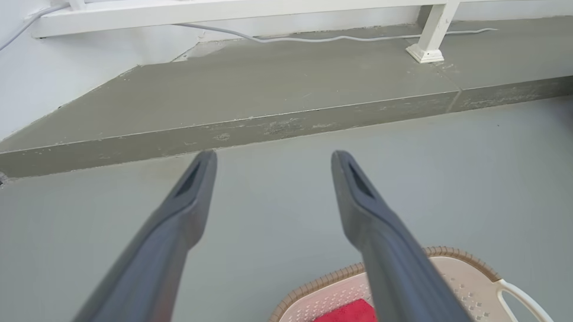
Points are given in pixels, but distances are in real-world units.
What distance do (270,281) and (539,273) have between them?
44.7 centimetres

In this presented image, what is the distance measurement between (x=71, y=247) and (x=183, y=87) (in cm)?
38.6

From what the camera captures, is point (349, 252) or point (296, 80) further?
point (296, 80)

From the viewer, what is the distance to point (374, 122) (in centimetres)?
70.0

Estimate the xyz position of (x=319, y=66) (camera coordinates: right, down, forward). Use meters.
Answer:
(0.085, -0.241, 0.730)

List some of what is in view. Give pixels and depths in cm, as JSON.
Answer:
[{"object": "basket", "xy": [468, 289], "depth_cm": 35.5}, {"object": "raised ledge", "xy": [264, 95], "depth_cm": 64.1}]

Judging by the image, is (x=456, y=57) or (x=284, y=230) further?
(x=456, y=57)

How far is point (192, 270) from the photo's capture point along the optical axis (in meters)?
0.463

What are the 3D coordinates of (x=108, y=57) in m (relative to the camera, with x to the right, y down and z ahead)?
(-0.406, -0.238, 0.613)

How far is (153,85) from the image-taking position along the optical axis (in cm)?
63.9

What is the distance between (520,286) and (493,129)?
0.389 meters

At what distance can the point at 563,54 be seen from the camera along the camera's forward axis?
0.861 metres

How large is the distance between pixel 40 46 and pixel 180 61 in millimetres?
302

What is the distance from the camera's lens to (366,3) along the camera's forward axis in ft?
1.957

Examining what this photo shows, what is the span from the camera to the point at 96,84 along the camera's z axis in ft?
2.030

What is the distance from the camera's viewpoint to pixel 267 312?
43.5cm

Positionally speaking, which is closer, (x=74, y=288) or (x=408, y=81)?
(x=74, y=288)

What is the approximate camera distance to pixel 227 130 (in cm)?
59.3
